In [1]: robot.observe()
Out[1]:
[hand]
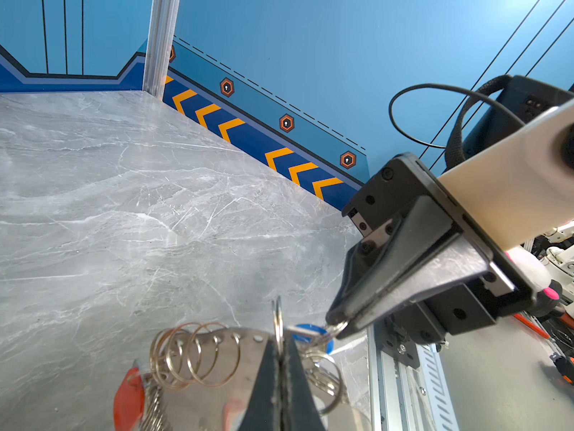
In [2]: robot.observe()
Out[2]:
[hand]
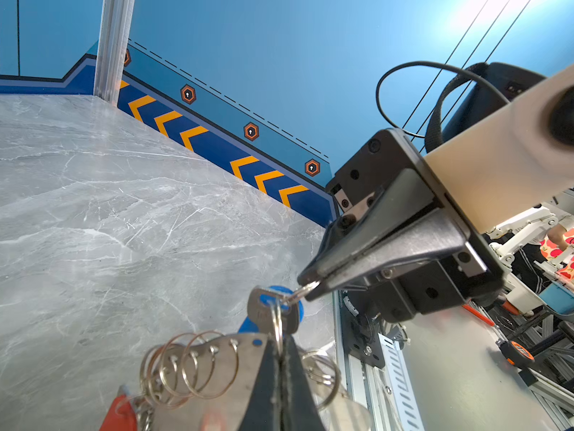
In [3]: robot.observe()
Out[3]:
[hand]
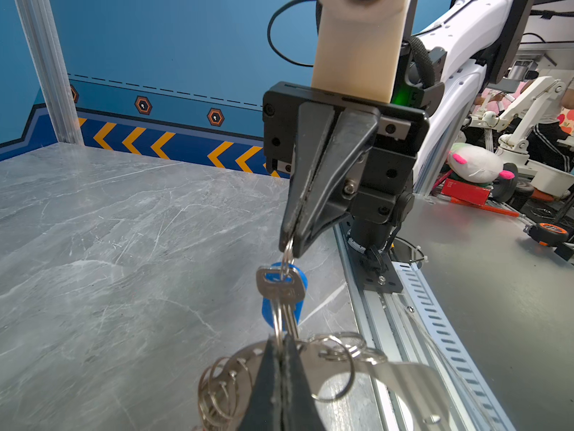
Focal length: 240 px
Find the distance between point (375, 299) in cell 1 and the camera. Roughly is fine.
about 11 cm
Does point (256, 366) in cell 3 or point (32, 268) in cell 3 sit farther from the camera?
point (32, 268) in cell 3
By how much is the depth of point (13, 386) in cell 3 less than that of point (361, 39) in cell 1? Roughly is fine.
36 cm
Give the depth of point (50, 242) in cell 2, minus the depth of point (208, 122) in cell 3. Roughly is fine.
-38 cm
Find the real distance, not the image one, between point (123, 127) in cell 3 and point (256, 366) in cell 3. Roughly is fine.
about 73 cm
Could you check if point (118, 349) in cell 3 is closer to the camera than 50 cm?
yes
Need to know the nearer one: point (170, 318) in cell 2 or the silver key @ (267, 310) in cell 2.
the silver key @ (267, 310) in cell 2
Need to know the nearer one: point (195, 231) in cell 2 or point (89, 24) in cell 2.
point (195, 231) in cell 2
